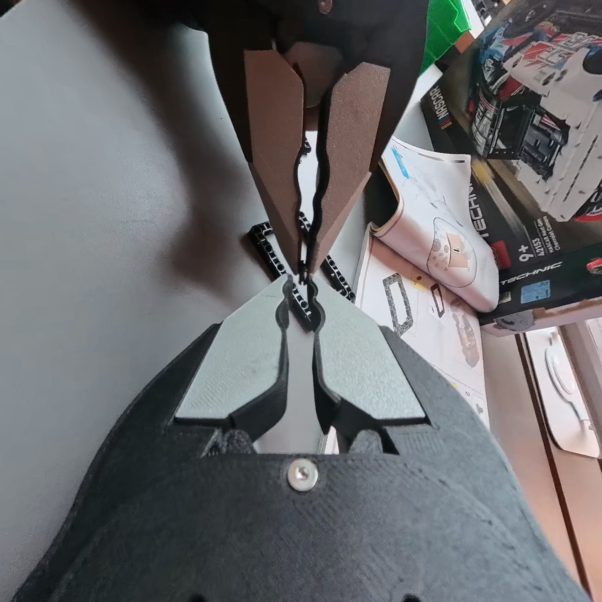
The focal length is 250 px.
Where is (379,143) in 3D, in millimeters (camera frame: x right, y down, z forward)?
(38, -76, 122)

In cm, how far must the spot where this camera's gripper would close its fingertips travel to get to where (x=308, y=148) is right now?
17.0

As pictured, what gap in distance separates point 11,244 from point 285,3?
157mm

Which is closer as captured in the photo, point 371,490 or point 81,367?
point 371,490

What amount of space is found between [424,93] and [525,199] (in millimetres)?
302

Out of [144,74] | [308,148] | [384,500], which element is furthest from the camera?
[308,148]

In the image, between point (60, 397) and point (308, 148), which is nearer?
point (60, 397)

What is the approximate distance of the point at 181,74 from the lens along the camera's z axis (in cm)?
20.3

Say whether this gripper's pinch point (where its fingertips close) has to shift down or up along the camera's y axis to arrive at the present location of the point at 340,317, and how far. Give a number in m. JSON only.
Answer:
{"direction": "down", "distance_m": 0.020}

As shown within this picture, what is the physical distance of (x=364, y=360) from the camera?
0.266 feet

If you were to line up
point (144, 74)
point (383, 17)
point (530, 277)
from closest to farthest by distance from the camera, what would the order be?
point (383, 17) → point (144, 74) → point (530, 277)

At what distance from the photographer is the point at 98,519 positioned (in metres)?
0.047

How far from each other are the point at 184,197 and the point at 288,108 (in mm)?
94

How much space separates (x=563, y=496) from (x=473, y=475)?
421 millimetres

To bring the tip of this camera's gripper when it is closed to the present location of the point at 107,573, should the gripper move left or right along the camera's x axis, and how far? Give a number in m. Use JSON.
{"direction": "left", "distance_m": 0.029}

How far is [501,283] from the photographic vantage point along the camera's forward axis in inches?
12.73

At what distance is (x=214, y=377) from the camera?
75mm

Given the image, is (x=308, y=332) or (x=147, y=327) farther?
(x=308, y=332)

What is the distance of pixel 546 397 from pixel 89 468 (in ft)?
1.657

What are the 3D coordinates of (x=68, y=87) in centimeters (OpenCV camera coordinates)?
(-14.2, -13.0, 15.4)

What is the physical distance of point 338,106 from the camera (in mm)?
114

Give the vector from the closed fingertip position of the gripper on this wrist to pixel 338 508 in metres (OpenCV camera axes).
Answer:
(0.007, 0.051, -0.107)

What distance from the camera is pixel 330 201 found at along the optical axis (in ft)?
0.427

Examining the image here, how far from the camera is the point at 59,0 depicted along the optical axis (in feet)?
0.549

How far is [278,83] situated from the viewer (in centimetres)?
10.9

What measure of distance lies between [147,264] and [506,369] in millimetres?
412

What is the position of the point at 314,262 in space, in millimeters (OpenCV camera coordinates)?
(8, -22, 146)
